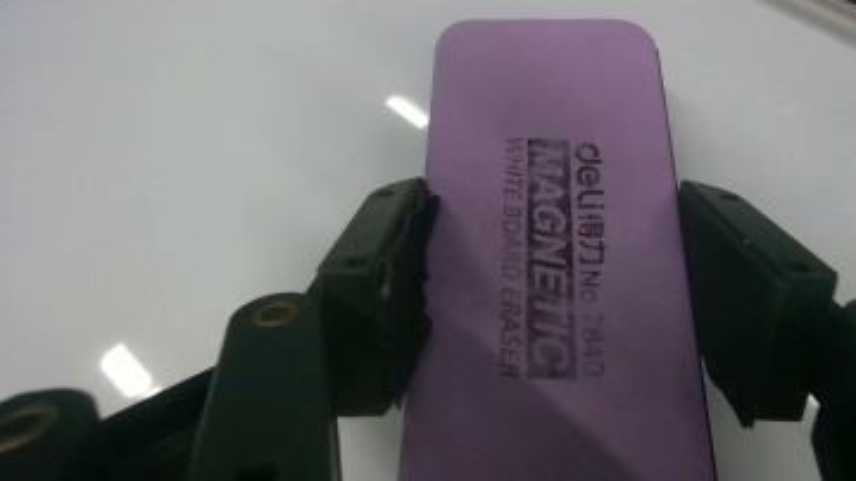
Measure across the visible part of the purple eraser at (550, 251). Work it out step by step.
True span ≈ 4.1 cm
Opposite edges: (429, 251), (681, 251)
Span in the image = 681 - 429 = 252 px
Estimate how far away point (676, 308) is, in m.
0.081
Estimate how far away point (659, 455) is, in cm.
7.2
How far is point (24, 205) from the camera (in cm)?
13.3
